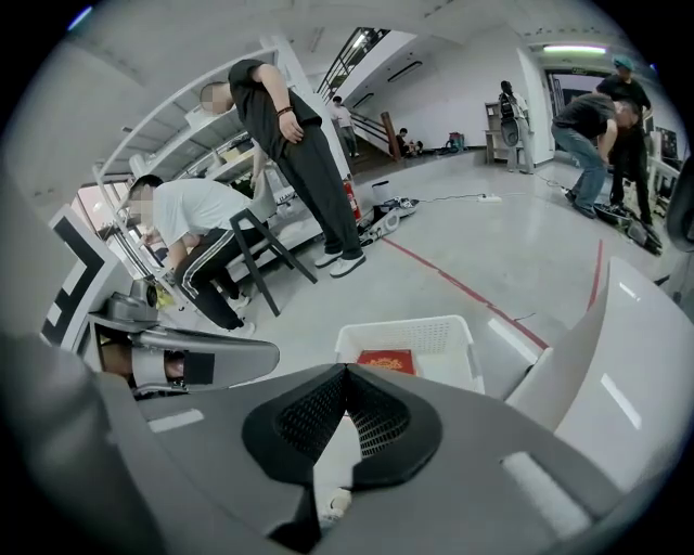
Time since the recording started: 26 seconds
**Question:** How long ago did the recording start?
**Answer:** The recording started 26 seconds ago.

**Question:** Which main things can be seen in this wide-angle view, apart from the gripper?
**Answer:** People, a basket, a stool, shelves, a staircase

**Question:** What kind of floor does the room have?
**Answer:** A smooth, shiny grey floor

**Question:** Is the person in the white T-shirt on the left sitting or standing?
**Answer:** Sitting

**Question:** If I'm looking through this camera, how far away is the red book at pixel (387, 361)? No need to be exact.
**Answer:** ~45 cm.

